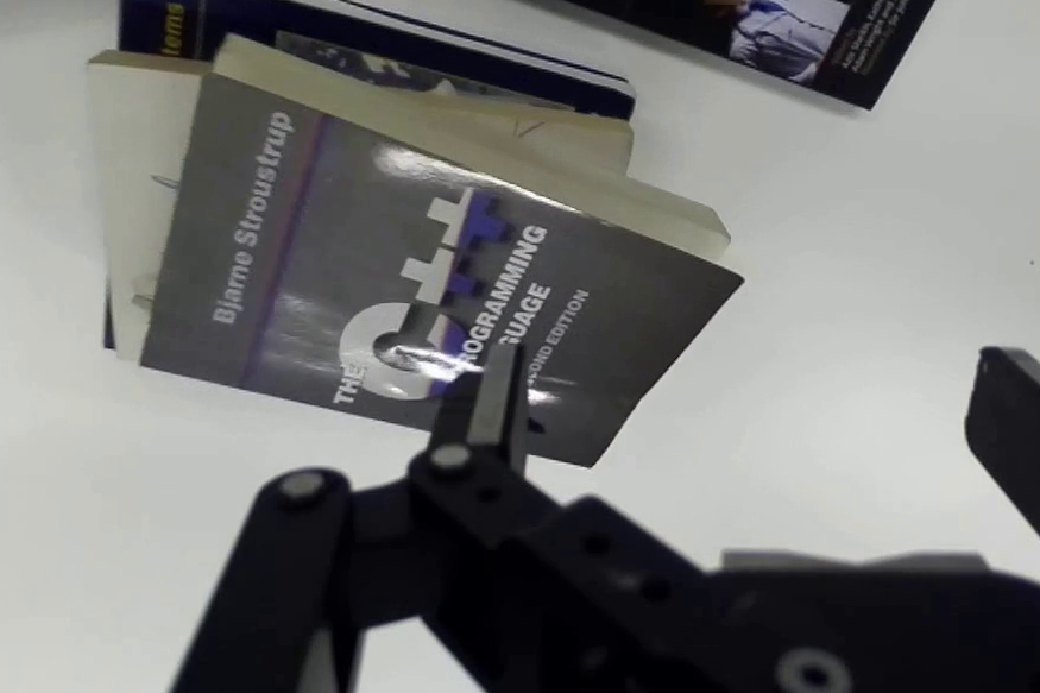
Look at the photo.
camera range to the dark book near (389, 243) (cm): 34.7
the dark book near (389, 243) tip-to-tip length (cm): 23.1
